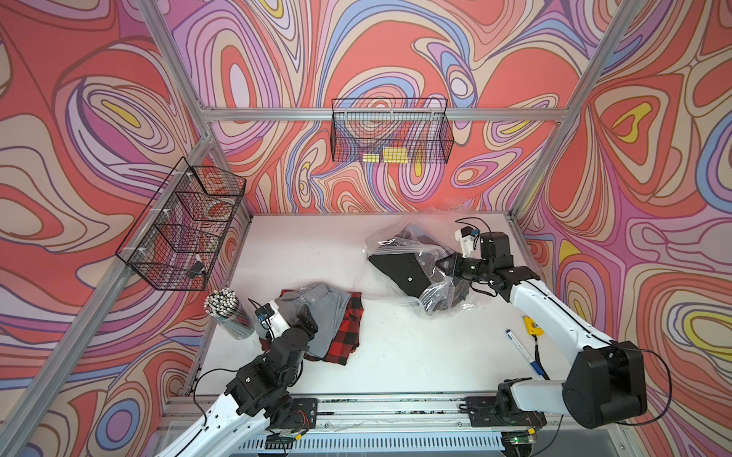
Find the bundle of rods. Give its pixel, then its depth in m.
(222, 305), 0.750 m
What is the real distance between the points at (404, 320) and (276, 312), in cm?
43.3
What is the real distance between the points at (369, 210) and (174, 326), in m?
0.825
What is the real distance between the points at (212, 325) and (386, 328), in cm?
59.3
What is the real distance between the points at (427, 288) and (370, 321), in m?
0.248
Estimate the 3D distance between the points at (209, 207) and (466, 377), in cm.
95.2
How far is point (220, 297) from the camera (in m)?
0.764
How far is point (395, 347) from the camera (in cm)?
86.9
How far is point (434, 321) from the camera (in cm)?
91.3
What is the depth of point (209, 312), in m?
0.752
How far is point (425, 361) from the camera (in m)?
0.839
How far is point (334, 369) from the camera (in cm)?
82.5
